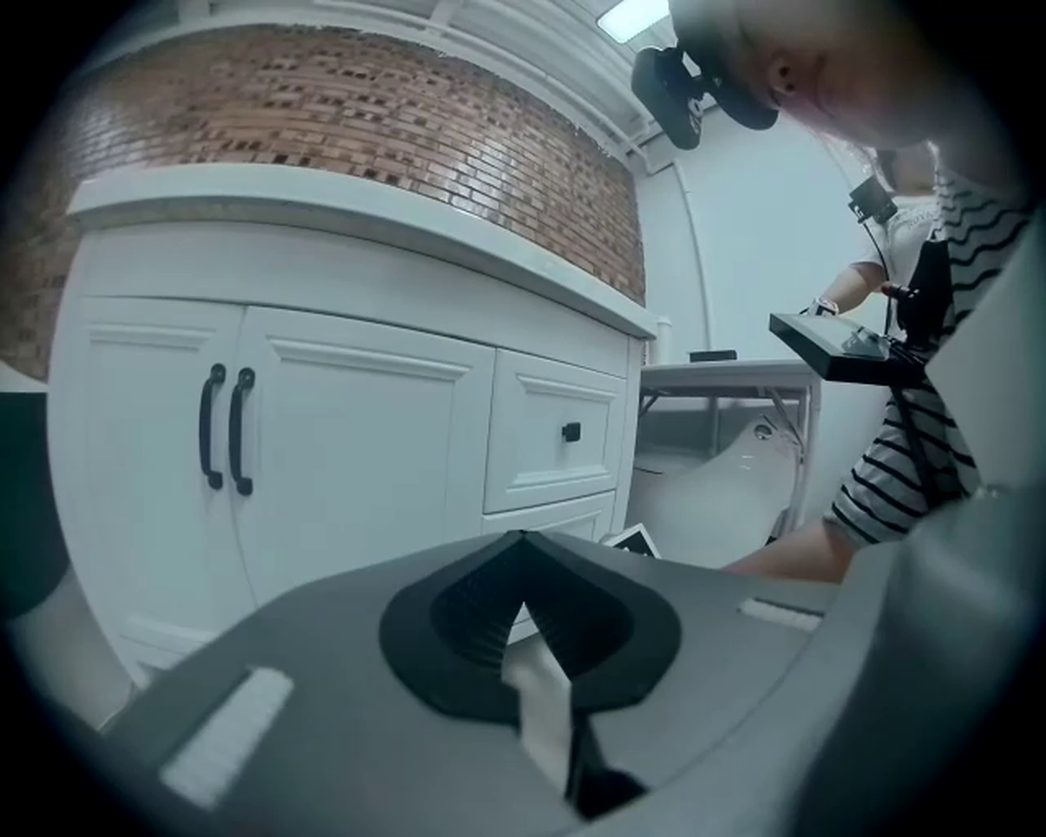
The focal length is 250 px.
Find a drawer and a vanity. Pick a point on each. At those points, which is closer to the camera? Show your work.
Drawer: pixel (540, 463), depth: about 36.4 cm
Vanity: pixel (306, 376), depth: about 19.9 cm
Comparison: 19.9 < 36.4
Closer: vanity
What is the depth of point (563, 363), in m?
0.374
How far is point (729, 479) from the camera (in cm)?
60.5
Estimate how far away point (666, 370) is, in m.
0.683
